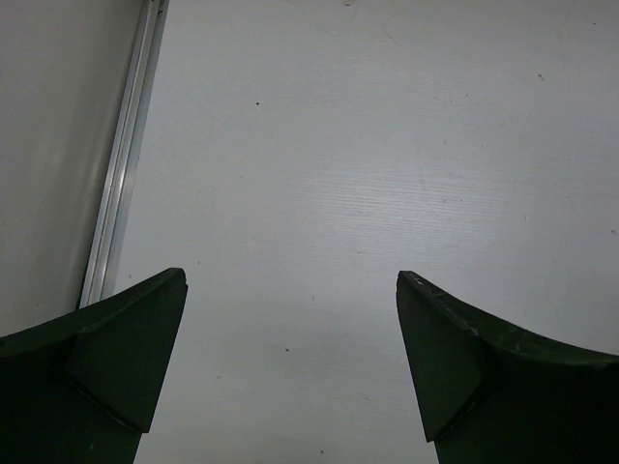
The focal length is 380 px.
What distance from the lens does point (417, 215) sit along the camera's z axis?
445 mm

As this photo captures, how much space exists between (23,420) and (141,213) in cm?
46.5

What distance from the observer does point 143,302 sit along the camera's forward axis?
113 millimetres

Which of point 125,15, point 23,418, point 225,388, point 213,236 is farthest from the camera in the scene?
point 125,15

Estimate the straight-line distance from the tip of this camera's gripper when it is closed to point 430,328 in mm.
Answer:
60

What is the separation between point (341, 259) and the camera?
0.448m

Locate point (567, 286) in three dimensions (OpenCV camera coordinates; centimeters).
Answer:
(28.8, 5.5, 40.8)

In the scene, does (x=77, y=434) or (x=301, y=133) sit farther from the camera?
(x=301, y=133)

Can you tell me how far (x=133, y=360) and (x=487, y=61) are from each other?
0.520 meters

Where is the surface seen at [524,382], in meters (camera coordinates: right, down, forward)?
(0.037, 0.024, 0.062)

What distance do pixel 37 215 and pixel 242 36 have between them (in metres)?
0.355

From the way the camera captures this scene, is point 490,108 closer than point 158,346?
No

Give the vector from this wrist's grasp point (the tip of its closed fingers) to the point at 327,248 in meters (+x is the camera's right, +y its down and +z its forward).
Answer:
(0.035, -0.001, 0.304)

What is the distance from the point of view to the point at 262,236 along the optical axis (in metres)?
0.468

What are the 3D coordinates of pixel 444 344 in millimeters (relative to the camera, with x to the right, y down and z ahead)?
(37, 28, 97)

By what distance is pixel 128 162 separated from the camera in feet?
1.755

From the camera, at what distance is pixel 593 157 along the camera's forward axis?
42.8 centimetres

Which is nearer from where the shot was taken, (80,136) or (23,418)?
(23,418)

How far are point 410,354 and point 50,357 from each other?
10.4cm

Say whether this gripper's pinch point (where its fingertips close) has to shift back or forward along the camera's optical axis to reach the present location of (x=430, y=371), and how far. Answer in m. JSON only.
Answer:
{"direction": "back", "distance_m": 0.041}

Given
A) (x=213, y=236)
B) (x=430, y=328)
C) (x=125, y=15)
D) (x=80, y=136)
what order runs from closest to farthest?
(x=430, y=328) < (x=213, y=236) < (x=80, y=136) < (x=125, y=15)

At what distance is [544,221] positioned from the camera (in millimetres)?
423

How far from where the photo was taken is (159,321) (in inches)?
4.92

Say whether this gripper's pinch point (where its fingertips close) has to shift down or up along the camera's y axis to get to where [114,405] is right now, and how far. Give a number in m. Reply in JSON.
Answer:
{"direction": "down", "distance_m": 0.027}

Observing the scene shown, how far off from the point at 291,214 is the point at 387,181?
0.122 meters

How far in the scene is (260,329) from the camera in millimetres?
447

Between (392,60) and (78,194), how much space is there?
458 millimetres
